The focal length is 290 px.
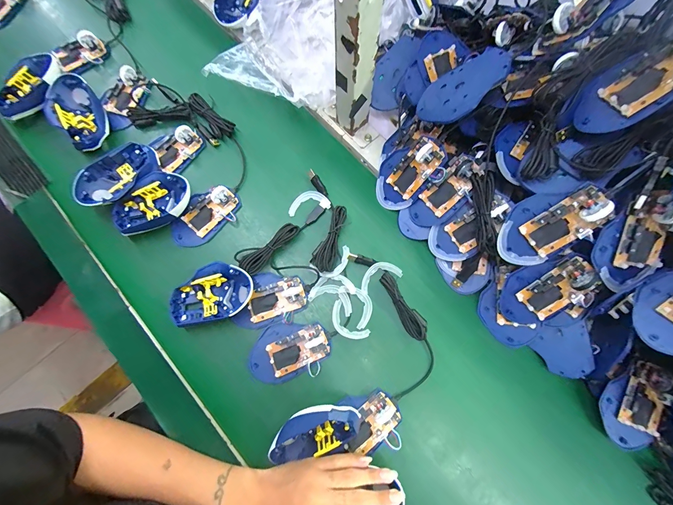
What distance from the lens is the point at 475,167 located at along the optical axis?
14.99 inches

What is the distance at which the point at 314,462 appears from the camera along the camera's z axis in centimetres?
34.8

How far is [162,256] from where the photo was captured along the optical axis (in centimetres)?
44.3

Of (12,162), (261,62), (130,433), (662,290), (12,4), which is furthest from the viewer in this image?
(12,4)

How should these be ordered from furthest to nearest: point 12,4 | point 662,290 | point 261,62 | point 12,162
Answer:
point 12,4 → point 12,162 → point 261,62 → point 662,290

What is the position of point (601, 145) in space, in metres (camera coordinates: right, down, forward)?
(0.278, -0.112, 0.309)

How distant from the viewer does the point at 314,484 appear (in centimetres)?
32.5

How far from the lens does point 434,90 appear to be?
1.274 ft

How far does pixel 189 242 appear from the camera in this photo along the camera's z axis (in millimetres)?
439

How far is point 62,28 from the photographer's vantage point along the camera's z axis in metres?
0.557

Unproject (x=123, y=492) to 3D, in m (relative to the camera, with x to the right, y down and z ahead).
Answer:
(-0.222, 0.250, 0.307)

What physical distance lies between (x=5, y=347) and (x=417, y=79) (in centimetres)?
148.8

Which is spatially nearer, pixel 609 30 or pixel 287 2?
pixel 609 30

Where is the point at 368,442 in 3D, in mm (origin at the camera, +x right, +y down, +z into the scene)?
(41, 240, 372)

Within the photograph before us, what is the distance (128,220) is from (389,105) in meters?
0.431

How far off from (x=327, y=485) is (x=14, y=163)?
2.140 ft

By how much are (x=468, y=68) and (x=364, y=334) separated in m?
0.364

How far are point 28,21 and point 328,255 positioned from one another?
28.16 inches

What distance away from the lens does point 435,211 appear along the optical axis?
41.0cm

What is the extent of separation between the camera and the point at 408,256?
538mm

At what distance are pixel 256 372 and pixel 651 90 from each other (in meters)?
0.519

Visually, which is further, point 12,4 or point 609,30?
point 12,4
